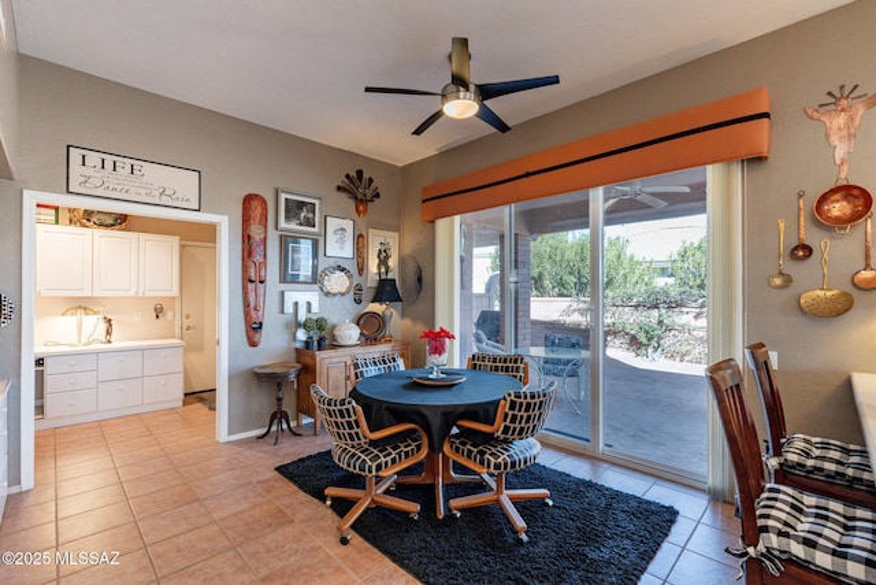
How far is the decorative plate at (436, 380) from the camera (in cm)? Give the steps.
Endpoints: (413, 382), (465, 379)
Real span ≈ 36.9 cm
Span in the image = √((465 − 413)² + (382 − 379)²) = 52 px
Focal length ≈ 380 px
Depth = focal length × real span ÷ span in the image = 380 × 36.9 ÷ 52 = 269.7 cm
